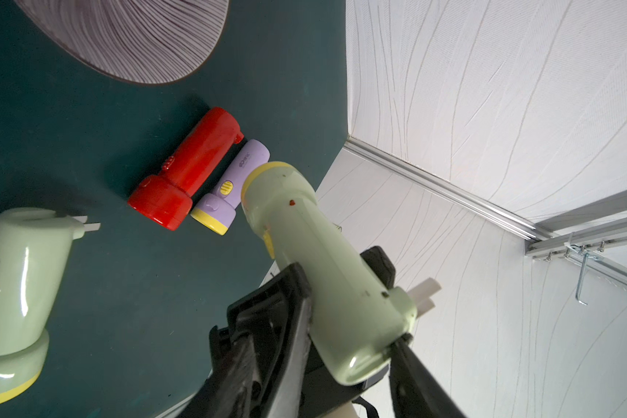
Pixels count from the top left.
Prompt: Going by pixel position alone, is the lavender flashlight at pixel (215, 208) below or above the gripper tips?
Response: above

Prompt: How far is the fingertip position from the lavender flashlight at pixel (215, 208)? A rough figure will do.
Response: 23 cm

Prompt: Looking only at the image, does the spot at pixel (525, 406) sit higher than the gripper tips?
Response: no

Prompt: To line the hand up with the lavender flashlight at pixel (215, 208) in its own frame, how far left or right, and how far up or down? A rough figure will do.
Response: left 12 cm, down 4 cm

